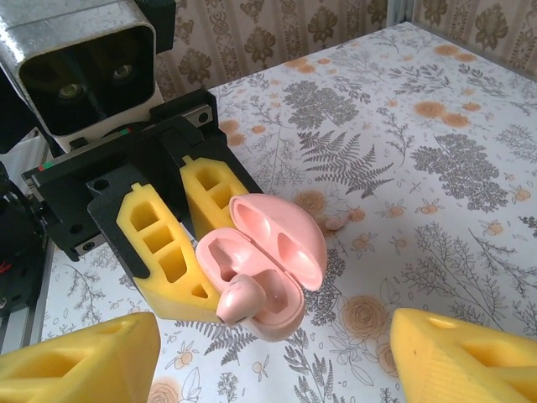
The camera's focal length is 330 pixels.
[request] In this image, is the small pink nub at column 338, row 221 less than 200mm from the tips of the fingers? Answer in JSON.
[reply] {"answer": false}
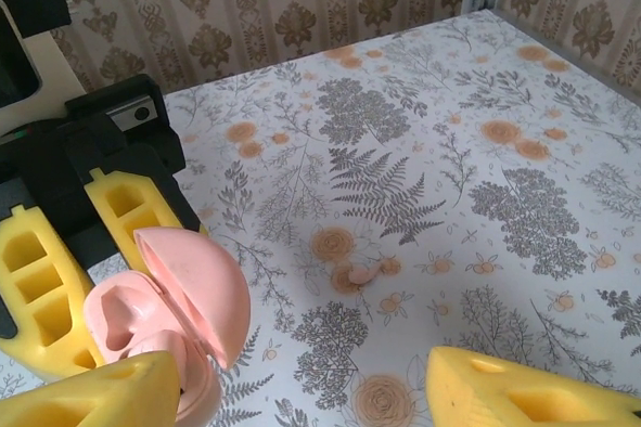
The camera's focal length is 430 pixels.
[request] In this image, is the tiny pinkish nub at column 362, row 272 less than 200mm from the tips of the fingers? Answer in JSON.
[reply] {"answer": false}
